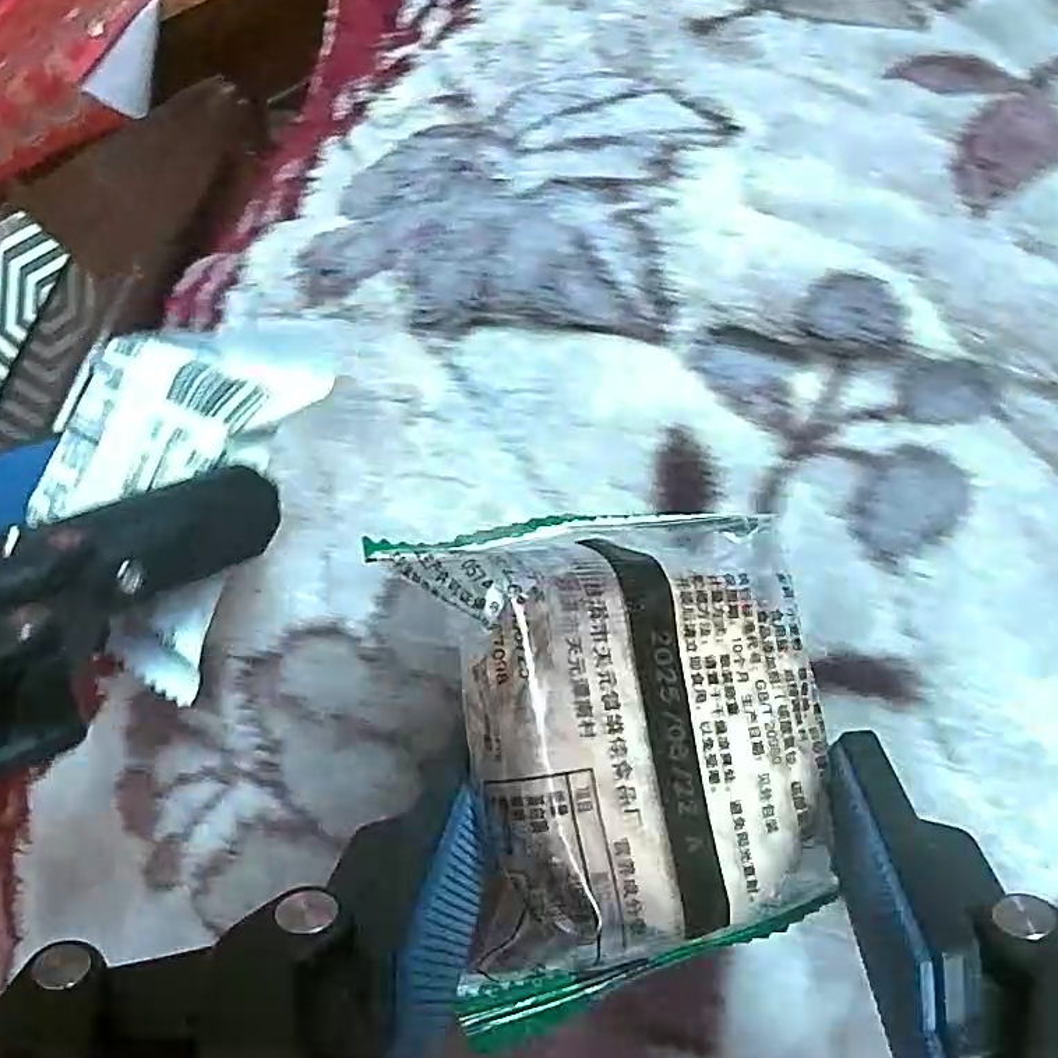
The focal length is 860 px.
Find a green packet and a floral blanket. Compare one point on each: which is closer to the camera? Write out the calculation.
Green packet: at (641, 705), depth ≈ 10.5 cm
Floral blanket: at (874, 138), depth ≈ 22.1 cm
Compare the depths: 10.5 < 22.1
Closer to the camera: green packet
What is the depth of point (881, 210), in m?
0.21
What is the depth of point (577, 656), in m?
0.10
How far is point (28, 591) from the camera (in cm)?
10.1
